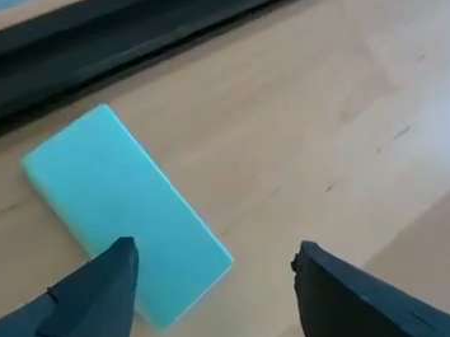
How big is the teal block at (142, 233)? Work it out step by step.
True size ≈ 6.1 cm
Endpoints: (59, 132), (197, 300)
Size in the image = √((197 − 59)² + (300 − 132)²) = 217 px
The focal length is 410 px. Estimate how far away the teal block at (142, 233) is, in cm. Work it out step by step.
Depth = focal length × true size / size in the image = 410 × 6.1 / 217 = 11.5 cm
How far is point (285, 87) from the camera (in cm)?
15.7
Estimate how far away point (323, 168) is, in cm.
15.4
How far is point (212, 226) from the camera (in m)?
0.14
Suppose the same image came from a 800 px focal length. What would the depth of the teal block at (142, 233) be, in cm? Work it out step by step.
Depth = focal length × true size / size in the image = 800 × 6.1 / 217 = 22.5 cm
